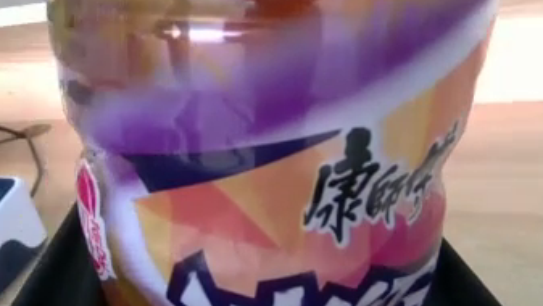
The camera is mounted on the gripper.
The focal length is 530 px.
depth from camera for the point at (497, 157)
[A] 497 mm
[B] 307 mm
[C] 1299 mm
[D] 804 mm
[A] 497 mm
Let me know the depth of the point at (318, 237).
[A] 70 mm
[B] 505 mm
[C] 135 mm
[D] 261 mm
[A] 70 mm
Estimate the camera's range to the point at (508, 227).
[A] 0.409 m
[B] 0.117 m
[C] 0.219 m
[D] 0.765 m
[A] 0.409 m
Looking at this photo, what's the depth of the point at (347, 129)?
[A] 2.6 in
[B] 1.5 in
[A] 2.6 in
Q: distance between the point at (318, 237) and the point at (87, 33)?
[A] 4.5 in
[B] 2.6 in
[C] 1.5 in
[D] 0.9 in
[C] 1.5 in
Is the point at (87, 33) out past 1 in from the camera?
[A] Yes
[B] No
[A] Yes
